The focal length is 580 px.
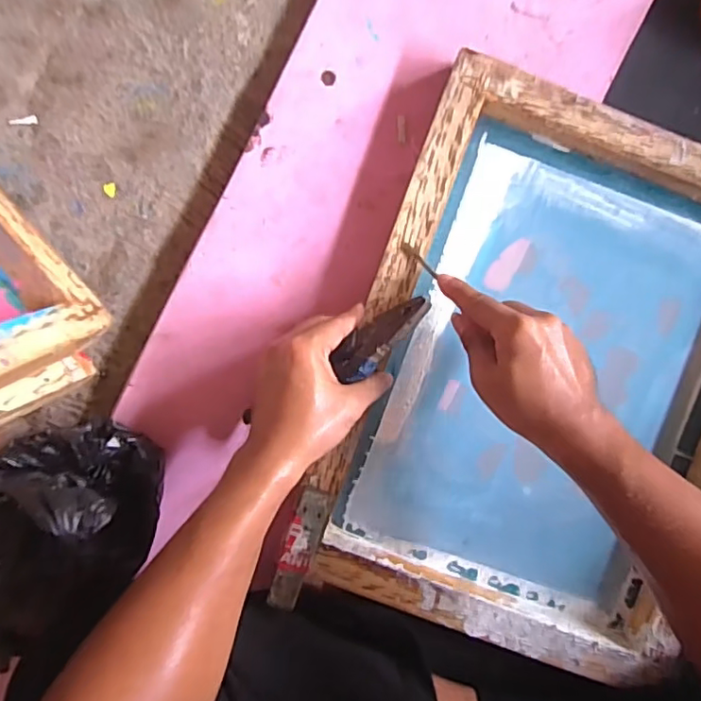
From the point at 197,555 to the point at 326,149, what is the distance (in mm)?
355

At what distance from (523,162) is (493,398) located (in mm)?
235

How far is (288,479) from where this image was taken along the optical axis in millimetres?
435

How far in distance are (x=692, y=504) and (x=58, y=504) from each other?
435mm

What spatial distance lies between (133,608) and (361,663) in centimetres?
22.3

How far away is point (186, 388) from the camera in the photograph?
53.2cm

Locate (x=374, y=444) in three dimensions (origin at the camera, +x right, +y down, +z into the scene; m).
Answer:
(0.023, 0.088, 0.545)

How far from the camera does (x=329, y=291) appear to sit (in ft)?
1.759

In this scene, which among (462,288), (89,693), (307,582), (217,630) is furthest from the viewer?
(307,582)

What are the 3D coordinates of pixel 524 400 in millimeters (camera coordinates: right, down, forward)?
(125, 35, 409)

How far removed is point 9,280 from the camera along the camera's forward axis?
51.1 centimetres

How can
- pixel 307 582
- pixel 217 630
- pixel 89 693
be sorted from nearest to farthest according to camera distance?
pixel 89 693
pixel 217 630
pixel 307 582

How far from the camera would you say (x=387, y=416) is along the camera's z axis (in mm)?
543

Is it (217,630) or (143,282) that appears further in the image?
(143,282)

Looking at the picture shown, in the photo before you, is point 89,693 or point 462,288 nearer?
point 89,693

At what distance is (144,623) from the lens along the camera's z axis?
0.383 metres

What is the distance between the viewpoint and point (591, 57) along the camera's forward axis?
1.699 feet

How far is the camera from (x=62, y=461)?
1.610 ft

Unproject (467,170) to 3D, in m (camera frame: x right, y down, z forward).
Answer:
(0.107, -0.164, 0.525)

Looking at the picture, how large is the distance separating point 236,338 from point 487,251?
24.4 centimetres

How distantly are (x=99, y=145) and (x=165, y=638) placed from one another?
42.1 centimetres

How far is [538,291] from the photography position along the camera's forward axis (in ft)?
1.746

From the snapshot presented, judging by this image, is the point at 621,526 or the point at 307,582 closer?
the point at 621,526
